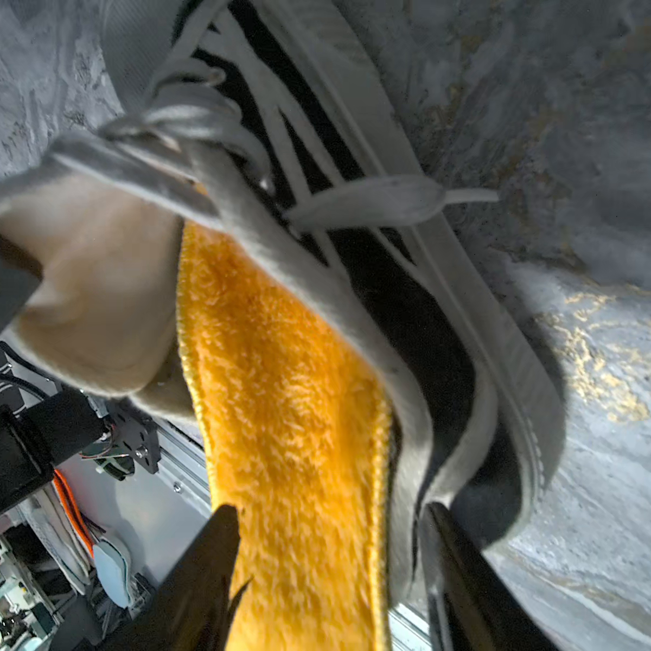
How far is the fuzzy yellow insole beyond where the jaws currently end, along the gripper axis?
around 1.1 in
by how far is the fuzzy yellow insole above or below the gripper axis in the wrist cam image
up: 0.7 in
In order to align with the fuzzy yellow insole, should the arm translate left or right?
left
